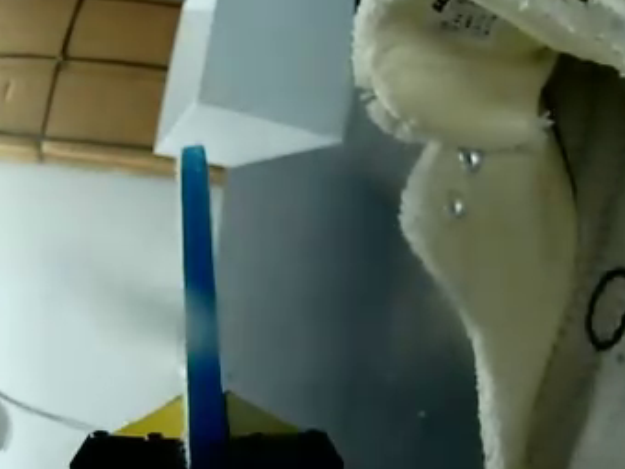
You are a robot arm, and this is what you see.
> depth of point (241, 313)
about 53.8 centimeters
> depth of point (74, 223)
about 128.0 centimeters
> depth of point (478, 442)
about 17.8 centimeters
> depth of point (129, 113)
about 127.7 centimeters
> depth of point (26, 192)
about 119.1 centimeters
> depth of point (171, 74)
about 60.6 centimeters
